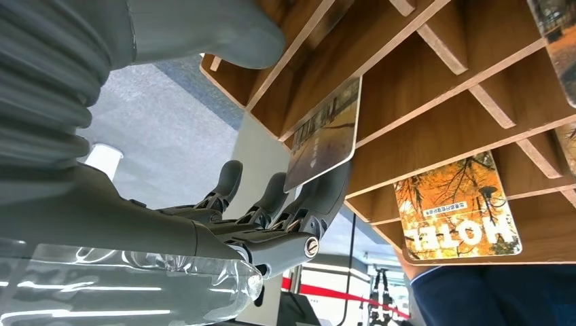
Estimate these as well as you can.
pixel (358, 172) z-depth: 147 mm
